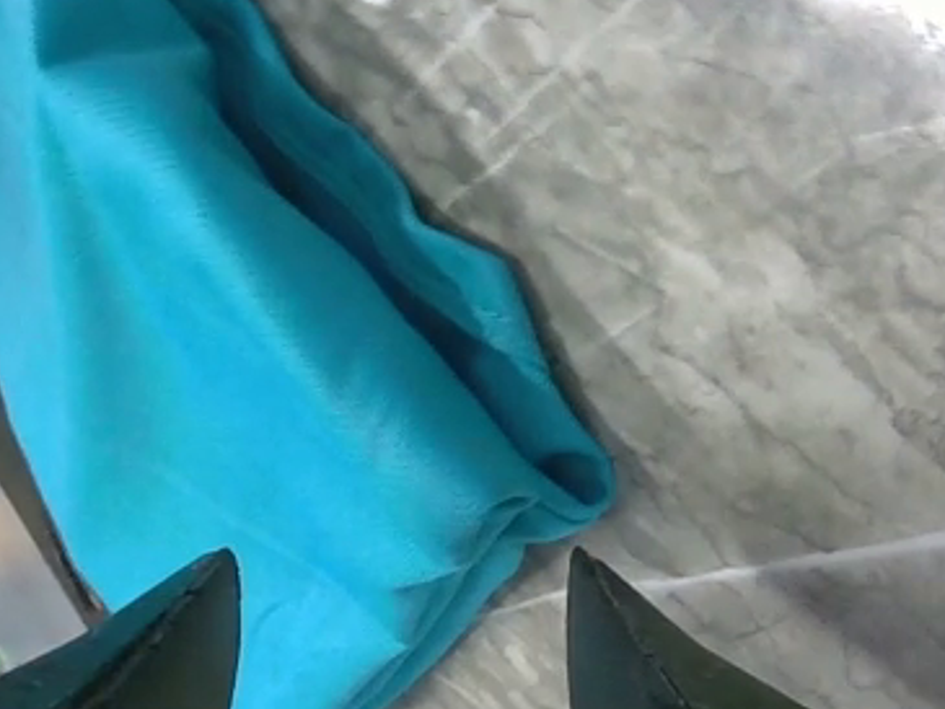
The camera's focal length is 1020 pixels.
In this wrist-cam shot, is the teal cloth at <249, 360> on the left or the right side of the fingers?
Left.

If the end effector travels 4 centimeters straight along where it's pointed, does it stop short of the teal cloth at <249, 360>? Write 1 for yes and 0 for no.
1

